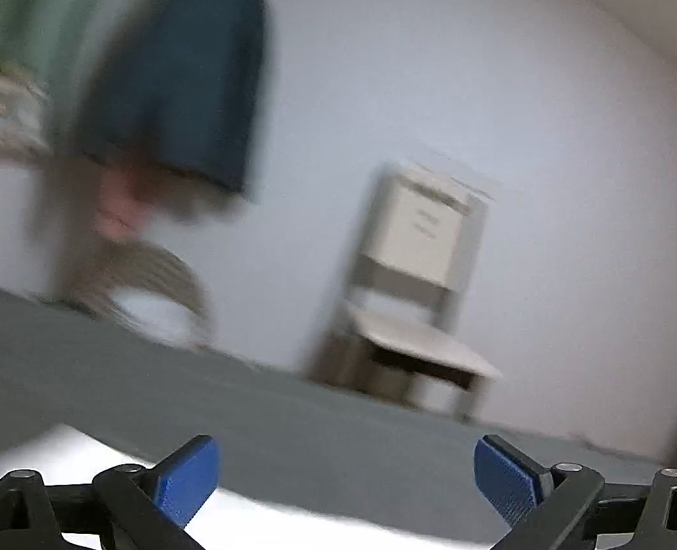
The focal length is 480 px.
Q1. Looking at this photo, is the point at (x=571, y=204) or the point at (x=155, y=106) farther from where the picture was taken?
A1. the point at (x=571, y=204)

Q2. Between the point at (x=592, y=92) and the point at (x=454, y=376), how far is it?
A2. about 136 cm

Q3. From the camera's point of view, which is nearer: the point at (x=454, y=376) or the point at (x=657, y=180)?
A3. the point at (x=454, y=376)

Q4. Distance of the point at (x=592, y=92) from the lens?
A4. about 173 cm

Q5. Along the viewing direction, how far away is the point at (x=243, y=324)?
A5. about 168 cm

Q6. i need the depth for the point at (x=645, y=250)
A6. about 189 cm

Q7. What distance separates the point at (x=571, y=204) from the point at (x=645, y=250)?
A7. about 49 cm

